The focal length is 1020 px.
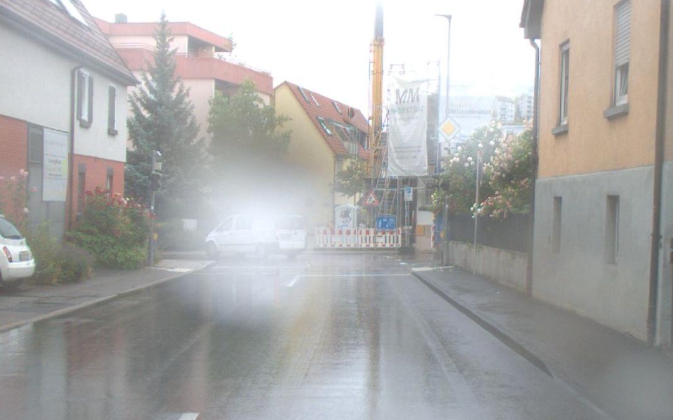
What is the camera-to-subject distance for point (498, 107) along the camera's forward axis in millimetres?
48669

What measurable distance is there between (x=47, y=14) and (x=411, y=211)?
24534 mm

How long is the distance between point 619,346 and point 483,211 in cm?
1668

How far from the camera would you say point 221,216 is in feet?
172

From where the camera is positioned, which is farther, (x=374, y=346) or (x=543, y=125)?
(x=374, y=346)

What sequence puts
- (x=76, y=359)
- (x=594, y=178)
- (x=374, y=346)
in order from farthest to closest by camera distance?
(x=374, y=346)
(x=76, y=359)
(x=594, y=178)

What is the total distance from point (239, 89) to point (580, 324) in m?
54.9

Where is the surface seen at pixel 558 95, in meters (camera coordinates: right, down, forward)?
(3.91, -1.93, 17.88)

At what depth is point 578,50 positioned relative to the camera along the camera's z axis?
53.8 ft

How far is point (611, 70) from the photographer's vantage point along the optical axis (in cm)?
1426

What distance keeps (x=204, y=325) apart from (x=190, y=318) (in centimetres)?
83

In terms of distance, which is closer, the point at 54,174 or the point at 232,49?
the point at 54,174

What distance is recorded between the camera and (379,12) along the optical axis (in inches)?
2313

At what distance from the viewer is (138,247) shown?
3461cm

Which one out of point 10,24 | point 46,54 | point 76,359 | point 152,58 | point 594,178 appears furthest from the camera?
point 152,58

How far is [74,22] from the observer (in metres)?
34.1

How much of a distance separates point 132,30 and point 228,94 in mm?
7274

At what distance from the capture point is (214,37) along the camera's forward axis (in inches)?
2661

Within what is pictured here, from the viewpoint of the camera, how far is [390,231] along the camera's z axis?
50713 millimetres

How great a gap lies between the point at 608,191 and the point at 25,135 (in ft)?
58.5

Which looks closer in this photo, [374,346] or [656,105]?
[656,105]

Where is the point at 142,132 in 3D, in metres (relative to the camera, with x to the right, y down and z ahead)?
(-10.17, -3.90, 54.46)

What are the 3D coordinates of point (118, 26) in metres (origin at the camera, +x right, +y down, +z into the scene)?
(-13.60, -10.93, 64.80)
